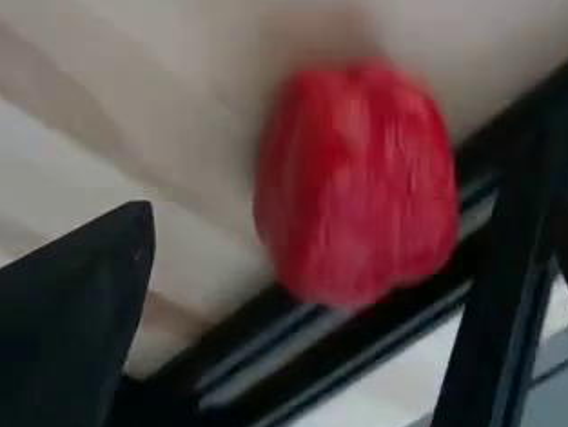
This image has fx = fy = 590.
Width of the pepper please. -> 0.072 m
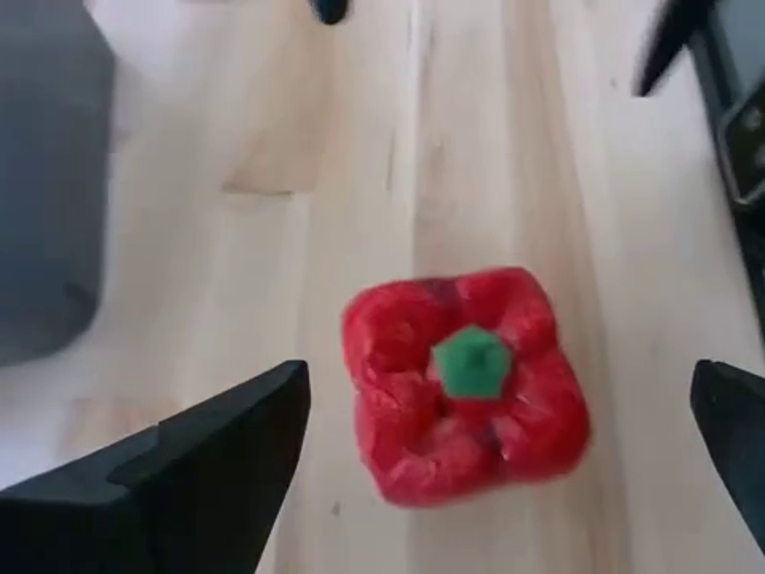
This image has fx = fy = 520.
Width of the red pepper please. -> 0.058 m
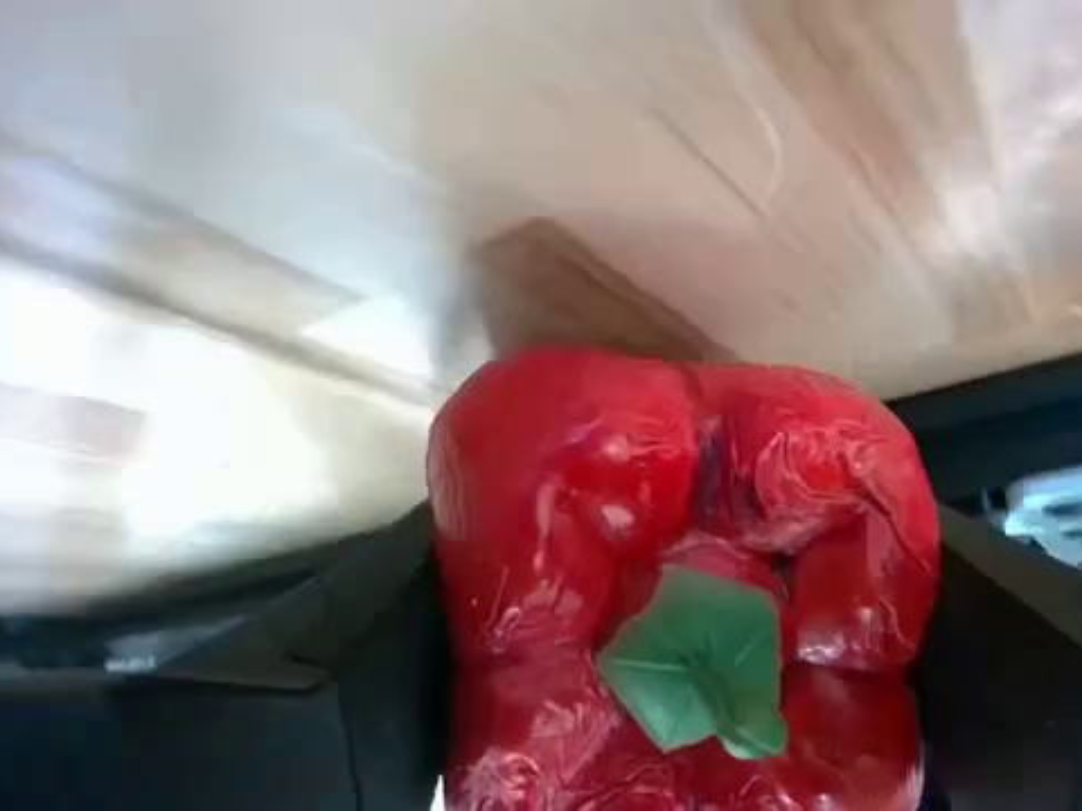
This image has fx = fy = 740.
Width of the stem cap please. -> 0.019 m
